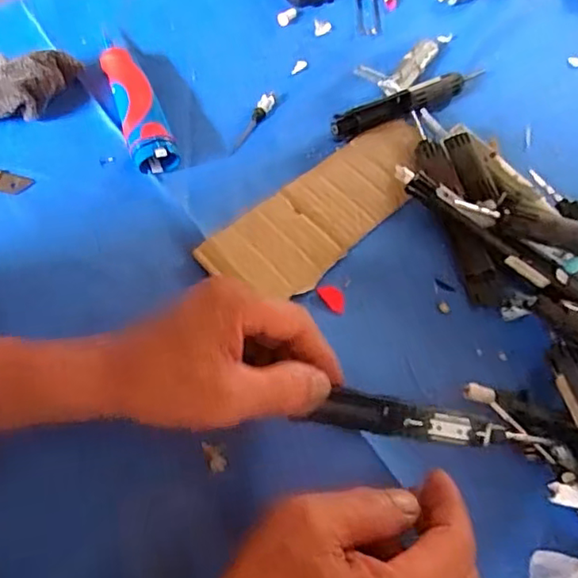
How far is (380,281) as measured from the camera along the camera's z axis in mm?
432

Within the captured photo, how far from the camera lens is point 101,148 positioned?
0.434 m

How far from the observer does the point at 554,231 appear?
1.409 ft

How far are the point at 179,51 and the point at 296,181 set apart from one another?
0.558 feet

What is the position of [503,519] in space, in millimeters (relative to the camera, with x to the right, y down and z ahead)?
(113, 124, 370)

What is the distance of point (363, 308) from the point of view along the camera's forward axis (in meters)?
0.422

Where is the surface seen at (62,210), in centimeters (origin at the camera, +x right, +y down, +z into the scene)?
(-16.8, -5.8, 41.1)

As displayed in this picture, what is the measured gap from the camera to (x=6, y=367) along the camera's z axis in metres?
0.293

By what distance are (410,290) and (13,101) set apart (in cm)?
32.1

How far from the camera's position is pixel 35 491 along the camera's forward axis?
1.015ft

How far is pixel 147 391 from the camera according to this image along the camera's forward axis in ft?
0.983

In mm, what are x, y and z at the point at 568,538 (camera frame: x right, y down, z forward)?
(147, 132, 373)

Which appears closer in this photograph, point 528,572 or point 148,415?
point 148,415

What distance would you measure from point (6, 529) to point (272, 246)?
0.237 m

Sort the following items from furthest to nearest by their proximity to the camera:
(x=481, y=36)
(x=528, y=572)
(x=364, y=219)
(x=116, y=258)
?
(x=481, y=36) > (x=364, y=219) > (x=116, y=258) > (x=528, y=572)

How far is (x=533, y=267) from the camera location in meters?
0.435

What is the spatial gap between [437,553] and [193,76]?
387 mm

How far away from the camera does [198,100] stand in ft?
1.573

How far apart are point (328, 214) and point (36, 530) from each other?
0.278 m

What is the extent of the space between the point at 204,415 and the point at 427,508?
118 mm

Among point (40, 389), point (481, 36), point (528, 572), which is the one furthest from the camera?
point (481, 36)

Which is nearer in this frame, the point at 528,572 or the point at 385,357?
the point at 528,572
